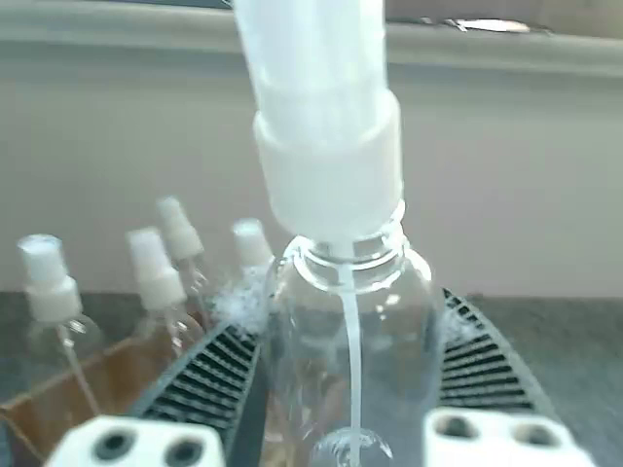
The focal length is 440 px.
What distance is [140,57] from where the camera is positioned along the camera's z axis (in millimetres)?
379

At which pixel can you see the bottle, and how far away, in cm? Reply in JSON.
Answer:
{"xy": [341, 293], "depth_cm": 9.9}

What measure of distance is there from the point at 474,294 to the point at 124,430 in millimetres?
465

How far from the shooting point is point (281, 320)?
0.109 meters

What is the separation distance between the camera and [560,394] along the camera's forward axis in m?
0.354

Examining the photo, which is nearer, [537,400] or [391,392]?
[537,400]

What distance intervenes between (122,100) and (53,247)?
219mm

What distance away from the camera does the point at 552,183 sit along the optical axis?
1.490ft

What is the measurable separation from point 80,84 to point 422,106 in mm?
313

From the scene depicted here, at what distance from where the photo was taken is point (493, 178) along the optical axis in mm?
448

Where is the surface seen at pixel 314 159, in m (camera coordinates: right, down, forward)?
(0.001, -0.013, 0.079)

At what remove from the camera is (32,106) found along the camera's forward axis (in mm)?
395

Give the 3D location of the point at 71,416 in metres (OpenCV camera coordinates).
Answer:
(-0.144, 0.111, 0.265)

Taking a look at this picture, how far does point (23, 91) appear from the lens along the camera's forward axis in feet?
1.281

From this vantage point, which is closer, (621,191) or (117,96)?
(117,96)

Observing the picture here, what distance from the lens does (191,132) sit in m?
0.412

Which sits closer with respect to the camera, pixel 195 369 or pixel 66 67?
pixel 195 369

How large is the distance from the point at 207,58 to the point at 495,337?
0.361 metres
